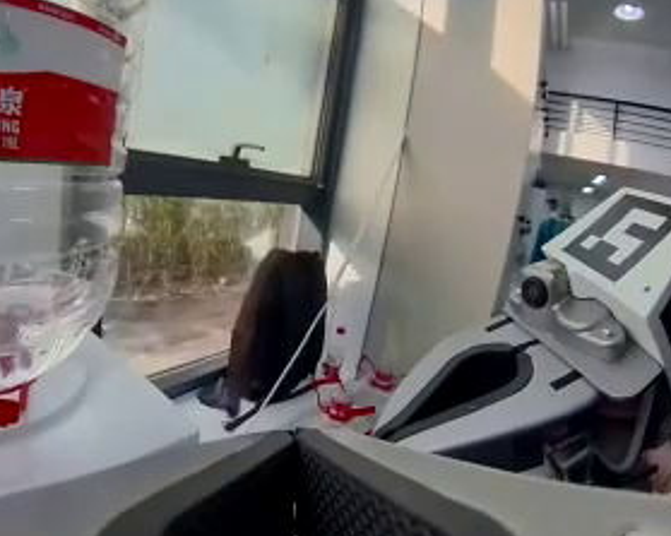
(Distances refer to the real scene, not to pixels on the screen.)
Measure the straight-line distance from the point at x=210, y=227 to the point at x=236, y=22. Use a full sentence.
The distance of the point at x=210, y=227 from the point at x=236, y=22 is about 0.673m.
Measure the straight-line distance from the point at x=511, y=210 to the point at x=152, y=243. Use a full sentence.
The distance of the point at x=511, y=210 from the point at x=152, y=243 is about 1.127m.
Measure the straight-line distance from the point at x=535, y=135 to the point at x=410, y=318. Use a full sentence.
The distance of the point at x=535, y=135 from the point at x=410, y=318 is about 0.771m.
What's the range from the camera to the point at x=410, y=318? Use a full sentence.
The image puts the point at x=410, y=318 at a depth of 1.312m.
